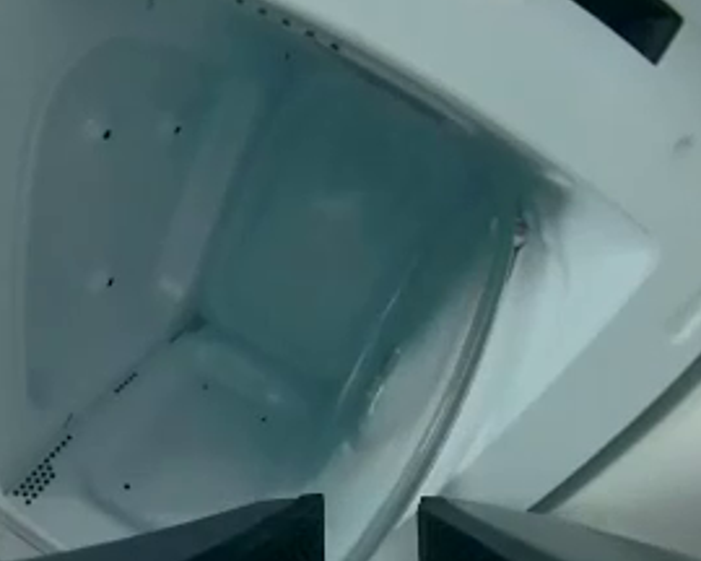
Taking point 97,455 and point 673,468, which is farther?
point 97,455

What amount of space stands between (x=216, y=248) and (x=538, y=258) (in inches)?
11.98

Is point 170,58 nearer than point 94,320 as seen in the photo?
Yes

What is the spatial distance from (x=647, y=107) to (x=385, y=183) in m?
0.27

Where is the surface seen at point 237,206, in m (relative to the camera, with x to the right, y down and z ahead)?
(-0.101, -0.067, 0.343)

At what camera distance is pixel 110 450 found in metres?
0.24

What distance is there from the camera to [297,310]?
38.1cm

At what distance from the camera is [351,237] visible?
34.3cm

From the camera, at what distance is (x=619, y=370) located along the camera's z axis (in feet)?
0.26

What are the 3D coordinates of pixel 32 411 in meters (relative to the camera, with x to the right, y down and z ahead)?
(-0.183, 0.071, 0.183)

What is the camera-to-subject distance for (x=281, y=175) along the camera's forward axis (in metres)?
0.33

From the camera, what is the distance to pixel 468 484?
0.10 metres

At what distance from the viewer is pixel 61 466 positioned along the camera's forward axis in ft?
0.69

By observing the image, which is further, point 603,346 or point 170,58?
point 170,58

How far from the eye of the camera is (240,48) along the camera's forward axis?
21.7cm

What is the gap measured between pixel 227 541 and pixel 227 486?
238mm
